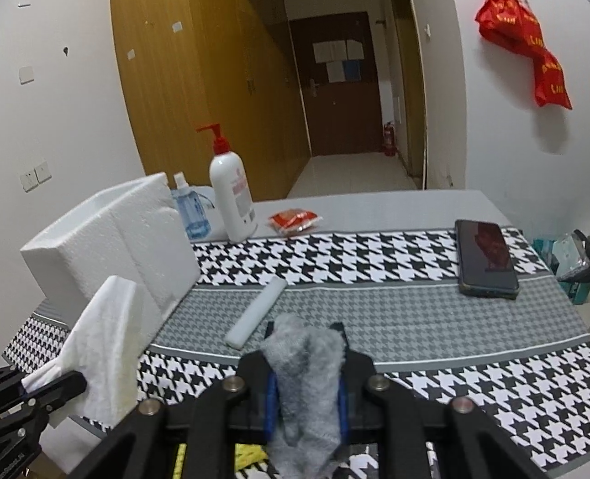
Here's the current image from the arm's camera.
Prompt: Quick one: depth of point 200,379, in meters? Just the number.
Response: 0.237

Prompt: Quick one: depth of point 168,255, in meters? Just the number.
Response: 0.328

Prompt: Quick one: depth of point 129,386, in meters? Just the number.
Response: 0.164

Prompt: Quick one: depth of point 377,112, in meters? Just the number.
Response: 3.364

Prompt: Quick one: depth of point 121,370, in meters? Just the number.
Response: 0.159

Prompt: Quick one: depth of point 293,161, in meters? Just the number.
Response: 2.989

